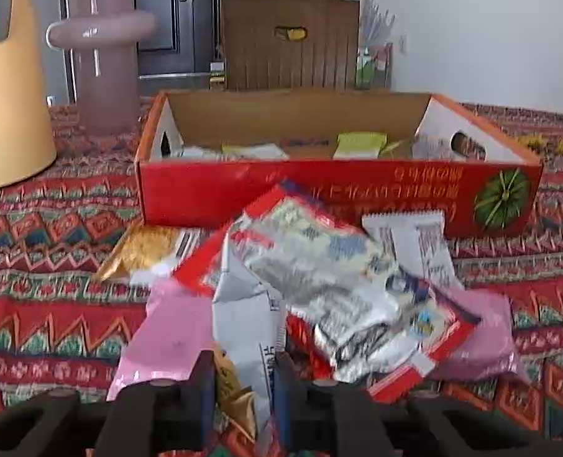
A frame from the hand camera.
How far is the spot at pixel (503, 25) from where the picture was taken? Approximately 119.2 centimetres
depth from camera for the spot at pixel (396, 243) Approximately 31.4 centimetres
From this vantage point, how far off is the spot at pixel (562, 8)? Approximately 91.4 centimetres
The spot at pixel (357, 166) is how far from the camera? Approximately 31.7 centimetres
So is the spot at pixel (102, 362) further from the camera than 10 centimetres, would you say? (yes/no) Yes
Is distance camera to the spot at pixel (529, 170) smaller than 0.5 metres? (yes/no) Yes
